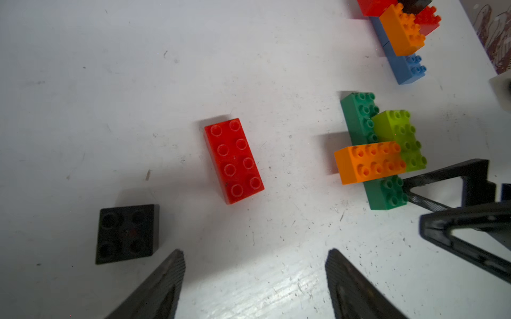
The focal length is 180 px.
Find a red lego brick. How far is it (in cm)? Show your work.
Position in the image: (238, 175)
Edge pixels: (220, 122), (246, 197)
Size in pixels = √((246 − 220)² + (197 − 122)²) = 79 px
Real size ≈ 6.2 cm
Depth = focal length × real size ÷ size in pixels = 180 × 6.2 ÷ 79 = 14.1 cm
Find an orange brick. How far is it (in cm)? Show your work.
Position in the image: (368, 162)
Edge pixels: (338, 168), (400, 154)
Size in pixels = √((400 − 338)² + (168 − 154)²) = 64 px
Real size ≈ 6.4 cm
Depth = focal length × real size ÷ size in pixels = 180 × 6.4 ÷ 64 = 18.0 cm
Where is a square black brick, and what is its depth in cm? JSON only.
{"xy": [128, 226], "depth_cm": 11.8}
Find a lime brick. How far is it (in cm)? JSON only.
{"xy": [392, 126], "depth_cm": 18.6}
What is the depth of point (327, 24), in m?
0.257
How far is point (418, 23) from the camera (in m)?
0.257
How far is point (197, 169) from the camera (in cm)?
15.7
